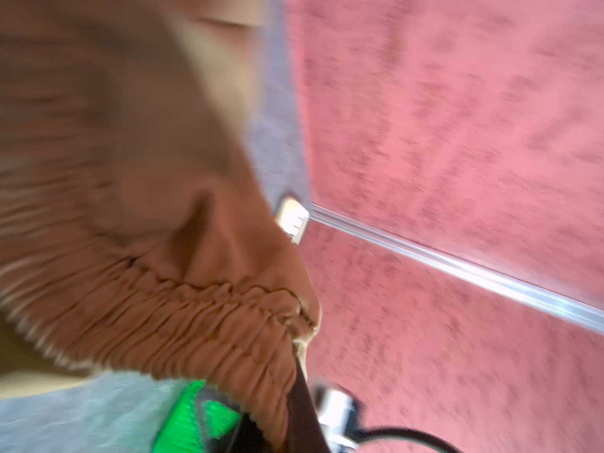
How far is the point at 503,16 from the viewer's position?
252 millimetres

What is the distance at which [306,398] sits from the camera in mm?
74

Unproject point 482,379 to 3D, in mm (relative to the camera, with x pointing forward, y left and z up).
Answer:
(651, -423, -340)

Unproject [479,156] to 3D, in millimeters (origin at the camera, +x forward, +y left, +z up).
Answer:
(395, -254, 95)

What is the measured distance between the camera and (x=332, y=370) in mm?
681

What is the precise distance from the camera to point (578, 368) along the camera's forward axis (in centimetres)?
64.5

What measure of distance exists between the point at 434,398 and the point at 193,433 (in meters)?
0.56

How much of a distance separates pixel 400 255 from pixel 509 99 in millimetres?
506

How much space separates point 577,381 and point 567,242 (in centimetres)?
37.7

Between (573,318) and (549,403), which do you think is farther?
(573,318)

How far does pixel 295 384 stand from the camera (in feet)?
0.26

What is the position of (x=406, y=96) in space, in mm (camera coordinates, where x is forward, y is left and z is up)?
(359, -139, 165)

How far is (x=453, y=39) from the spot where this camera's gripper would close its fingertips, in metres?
0.34

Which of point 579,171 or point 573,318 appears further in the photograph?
point 573,318

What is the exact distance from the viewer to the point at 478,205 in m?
0.49

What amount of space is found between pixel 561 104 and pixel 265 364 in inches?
15.45

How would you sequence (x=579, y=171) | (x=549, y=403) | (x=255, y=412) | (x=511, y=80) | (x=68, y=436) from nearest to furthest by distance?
(x=255, y=412)
(x=68, y=436)
(x=511, y=80)
(x=579, y=171)
(x=549, y=403)

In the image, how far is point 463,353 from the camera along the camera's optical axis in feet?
2.20

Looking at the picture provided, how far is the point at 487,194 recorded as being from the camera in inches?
18.08

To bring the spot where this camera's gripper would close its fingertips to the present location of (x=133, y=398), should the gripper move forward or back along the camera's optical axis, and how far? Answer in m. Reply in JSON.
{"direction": "forward", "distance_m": 0.175}

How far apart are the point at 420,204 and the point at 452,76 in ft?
0.95

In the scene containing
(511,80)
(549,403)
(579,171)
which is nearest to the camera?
(511,80)

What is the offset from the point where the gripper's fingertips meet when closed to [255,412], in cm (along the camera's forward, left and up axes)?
(-2.8, 0.2, 0.5)

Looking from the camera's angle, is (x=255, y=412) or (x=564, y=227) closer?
(x=255, y=412)

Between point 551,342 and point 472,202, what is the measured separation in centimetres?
44.7

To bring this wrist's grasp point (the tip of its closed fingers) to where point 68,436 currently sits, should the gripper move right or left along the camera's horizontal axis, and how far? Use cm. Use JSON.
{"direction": "left", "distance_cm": 19.2}

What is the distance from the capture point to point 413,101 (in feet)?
1.19
